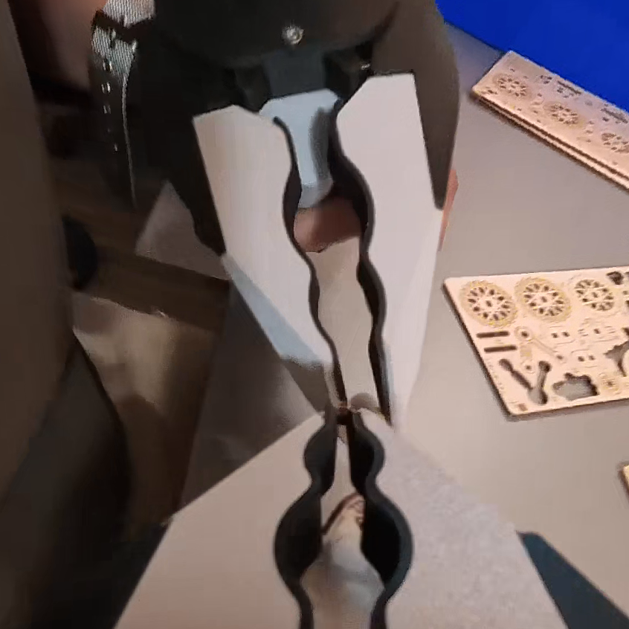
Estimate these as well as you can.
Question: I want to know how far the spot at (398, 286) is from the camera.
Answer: around 17.7 centimetres

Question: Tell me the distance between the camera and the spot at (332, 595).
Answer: around 20.2 centimetres

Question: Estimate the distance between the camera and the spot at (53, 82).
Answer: around 32.2 centimetres

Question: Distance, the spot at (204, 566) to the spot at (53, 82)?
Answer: around 29.5 centimetres

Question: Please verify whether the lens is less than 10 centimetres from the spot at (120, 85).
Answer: no

